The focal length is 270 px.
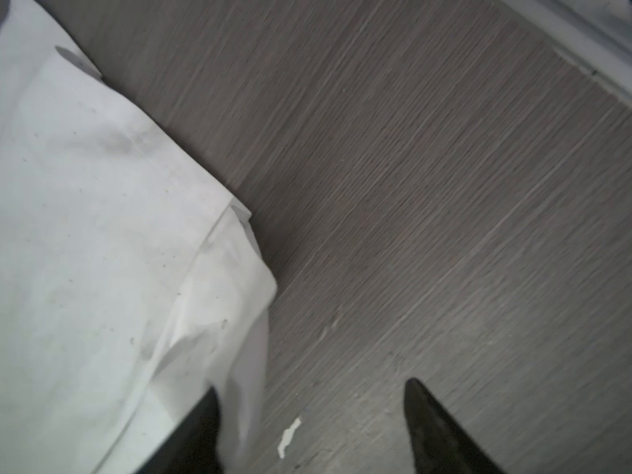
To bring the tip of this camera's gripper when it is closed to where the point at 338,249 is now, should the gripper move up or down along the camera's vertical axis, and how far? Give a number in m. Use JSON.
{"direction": "up", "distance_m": 0.043}

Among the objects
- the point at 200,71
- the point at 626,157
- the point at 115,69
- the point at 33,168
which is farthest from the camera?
the point at 33,168

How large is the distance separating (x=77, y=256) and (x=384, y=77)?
293 mm

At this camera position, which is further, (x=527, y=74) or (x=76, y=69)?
(x=76, y=69)

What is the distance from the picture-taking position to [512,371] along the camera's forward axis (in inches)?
5.96

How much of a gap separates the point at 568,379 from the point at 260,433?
201 mm

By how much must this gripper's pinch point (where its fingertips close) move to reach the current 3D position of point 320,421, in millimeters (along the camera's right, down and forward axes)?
(2, 71, 92)

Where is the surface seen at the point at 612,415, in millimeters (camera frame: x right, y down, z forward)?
(160, 90, 138)

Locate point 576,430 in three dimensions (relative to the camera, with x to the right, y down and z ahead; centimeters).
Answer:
(14.5, 10.1, 14.3)

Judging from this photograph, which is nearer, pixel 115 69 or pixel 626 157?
pixel 626 157

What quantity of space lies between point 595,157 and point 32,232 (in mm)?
442

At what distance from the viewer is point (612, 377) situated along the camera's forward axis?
13.8 centimetres

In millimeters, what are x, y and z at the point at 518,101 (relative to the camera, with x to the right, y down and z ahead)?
(113, -71, 146)

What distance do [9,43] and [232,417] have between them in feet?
1.265

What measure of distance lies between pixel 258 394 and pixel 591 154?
24.9cm

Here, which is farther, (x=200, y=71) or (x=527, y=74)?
(x=200, y=71)

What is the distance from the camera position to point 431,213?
0.161 m

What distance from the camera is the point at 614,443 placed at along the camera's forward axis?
138mm

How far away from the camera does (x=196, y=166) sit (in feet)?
0.678

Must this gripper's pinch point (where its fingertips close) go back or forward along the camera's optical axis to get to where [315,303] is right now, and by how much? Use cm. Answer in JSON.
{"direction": "forward", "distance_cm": 9.0}

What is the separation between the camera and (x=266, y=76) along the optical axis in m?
0.188

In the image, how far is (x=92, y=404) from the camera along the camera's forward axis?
24.8 centimetres

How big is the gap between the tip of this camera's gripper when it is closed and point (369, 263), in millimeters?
92

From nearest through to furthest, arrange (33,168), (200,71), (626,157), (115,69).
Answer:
(626,157)
(200,71)
(115,69)
(33,168)

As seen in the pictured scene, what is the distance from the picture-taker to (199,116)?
20.5 cm

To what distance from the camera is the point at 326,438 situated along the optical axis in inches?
7.30

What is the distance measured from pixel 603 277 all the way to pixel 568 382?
0.188 ft
